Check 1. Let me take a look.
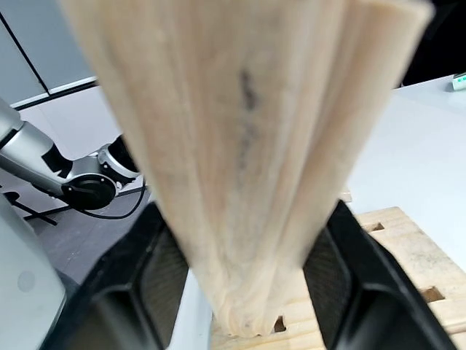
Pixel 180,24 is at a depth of 38 mm.
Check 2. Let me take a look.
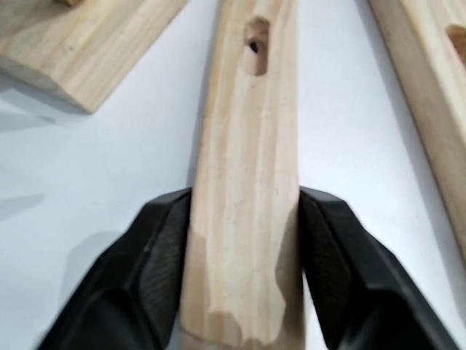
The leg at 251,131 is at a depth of 88 mm.
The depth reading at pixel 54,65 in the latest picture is 88 mm.
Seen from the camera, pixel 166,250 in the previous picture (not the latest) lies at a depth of 62 mm.
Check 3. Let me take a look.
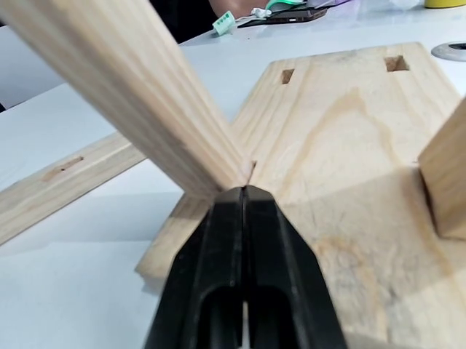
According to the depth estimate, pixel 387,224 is 83 mm from the camera.
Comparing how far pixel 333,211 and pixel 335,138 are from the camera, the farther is pixel 335,138.
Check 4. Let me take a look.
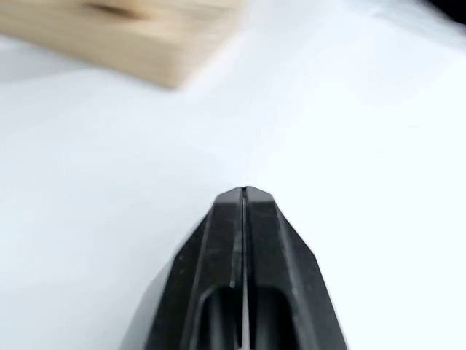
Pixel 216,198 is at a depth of 80 mm.
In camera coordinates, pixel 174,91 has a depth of 143 mm.
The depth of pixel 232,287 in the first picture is 87 mm.
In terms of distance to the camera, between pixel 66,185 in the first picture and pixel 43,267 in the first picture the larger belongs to pixel 66,185 in the first picture.
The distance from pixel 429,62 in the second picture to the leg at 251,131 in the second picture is 99 mm.
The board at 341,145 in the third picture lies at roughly 118 mm from the camera.
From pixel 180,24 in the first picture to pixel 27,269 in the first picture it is 336 mm.
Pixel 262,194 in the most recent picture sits 78 mm from the camera.
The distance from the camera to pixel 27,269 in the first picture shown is 251 mm.
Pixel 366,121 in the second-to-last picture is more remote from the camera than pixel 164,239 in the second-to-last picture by 28 mm.
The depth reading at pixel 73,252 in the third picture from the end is 92 mm.
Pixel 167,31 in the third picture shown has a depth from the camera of 77 mm.
